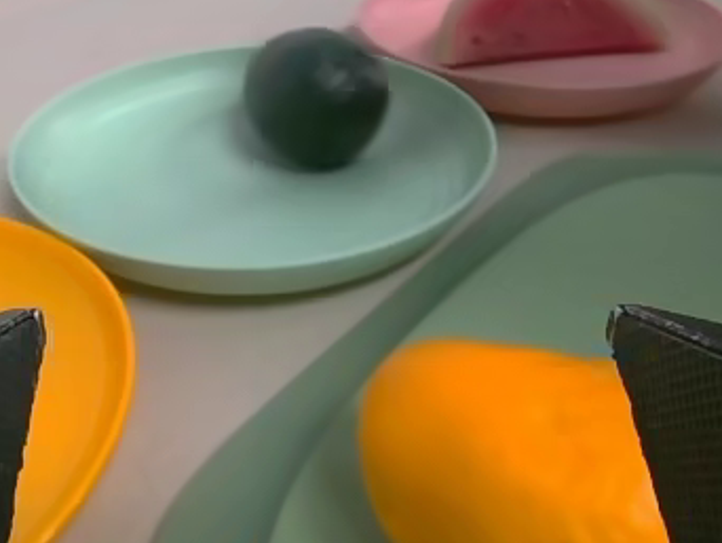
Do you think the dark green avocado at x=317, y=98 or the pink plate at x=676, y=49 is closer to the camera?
dark green avocado
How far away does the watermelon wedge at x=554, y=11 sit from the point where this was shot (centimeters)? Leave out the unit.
38.5
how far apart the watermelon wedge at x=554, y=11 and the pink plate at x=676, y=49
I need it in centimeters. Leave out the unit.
7.0
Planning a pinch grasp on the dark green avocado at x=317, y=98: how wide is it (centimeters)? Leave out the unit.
5.9
